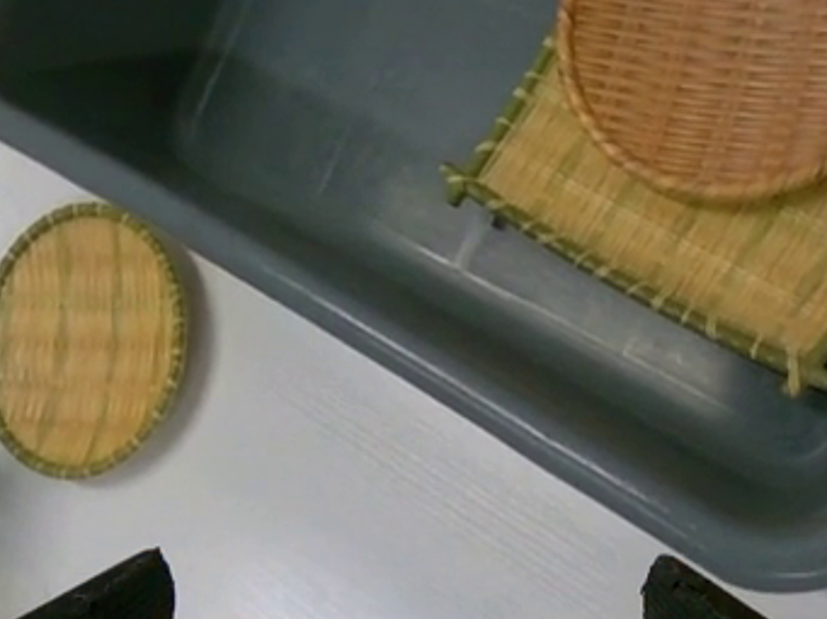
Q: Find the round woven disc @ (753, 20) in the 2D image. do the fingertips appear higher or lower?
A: lower
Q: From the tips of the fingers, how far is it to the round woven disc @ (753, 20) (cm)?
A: 39 cm
